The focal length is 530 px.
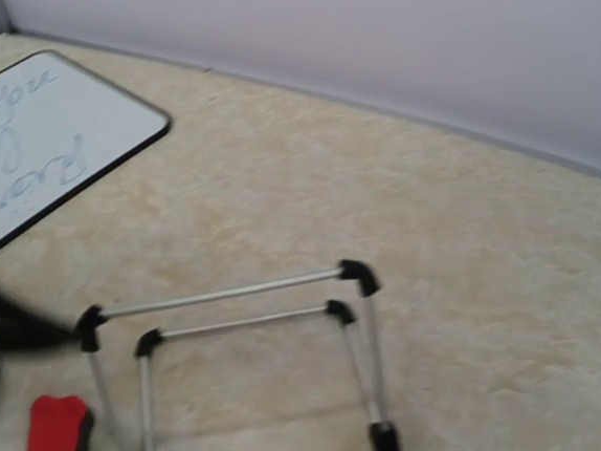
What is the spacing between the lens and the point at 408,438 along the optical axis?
328 mm

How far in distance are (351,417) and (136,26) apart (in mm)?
569

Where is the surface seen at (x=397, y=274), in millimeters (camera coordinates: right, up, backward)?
(77, -39, -419)

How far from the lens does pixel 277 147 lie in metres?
0.527

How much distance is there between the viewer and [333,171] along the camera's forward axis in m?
0.502

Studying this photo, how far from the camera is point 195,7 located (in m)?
0.612

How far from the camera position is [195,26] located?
2.073 feet

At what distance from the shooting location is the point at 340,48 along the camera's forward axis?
570 millimetres

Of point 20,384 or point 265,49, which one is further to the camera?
point 265,49

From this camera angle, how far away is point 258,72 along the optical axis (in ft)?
2.096

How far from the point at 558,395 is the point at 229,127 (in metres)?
0.397

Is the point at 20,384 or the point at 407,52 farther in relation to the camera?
the point at 407,52

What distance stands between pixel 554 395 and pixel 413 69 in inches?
14.01

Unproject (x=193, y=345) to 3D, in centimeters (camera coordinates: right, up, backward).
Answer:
(-7.8, -8.7, -37.7)

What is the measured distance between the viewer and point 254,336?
1.255 feet

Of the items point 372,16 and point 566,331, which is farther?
point 372,16

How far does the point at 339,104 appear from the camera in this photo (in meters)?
0.576

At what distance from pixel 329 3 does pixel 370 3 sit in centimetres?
4.6

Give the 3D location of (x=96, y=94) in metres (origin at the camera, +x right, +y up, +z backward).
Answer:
(-0.240, 0.154, -0.597)

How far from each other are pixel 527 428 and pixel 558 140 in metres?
0.323

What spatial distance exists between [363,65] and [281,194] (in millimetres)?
194
